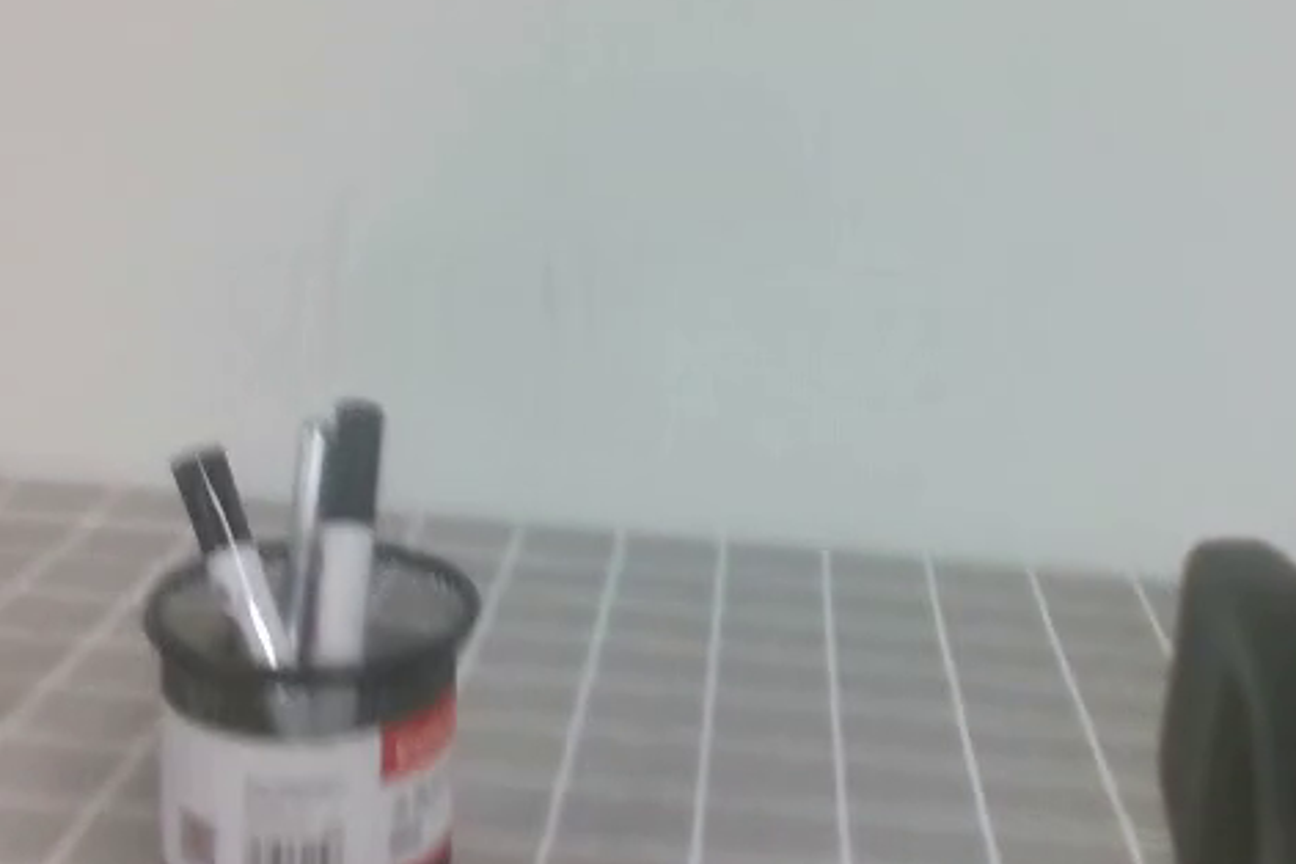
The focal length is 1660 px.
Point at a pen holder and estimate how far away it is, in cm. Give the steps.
Pixel: (304, 777)
Edge pixels: (162, 774), (450, 761)
Size in the image = sqrt((450 - 162)^2 + (774 - 761)^2) = 288 px
Physical size: about 7.5 cm
Depth = focal length * physical size / size in the image = 1660 * 7.5 / 288 = 43.2 cm
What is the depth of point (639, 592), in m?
0.712
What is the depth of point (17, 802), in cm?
52.3
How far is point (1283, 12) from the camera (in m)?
0.711
